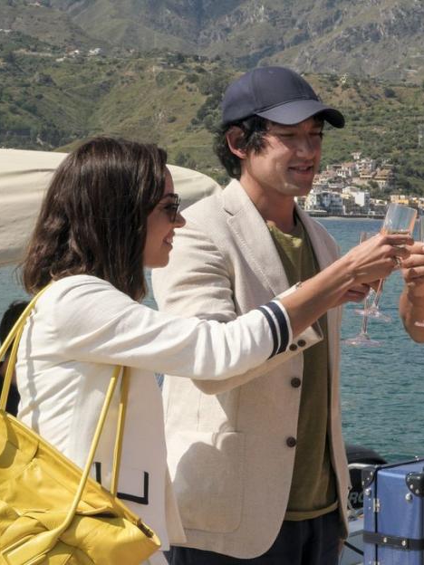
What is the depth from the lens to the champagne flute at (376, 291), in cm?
290.4
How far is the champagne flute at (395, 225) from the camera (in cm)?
267.8
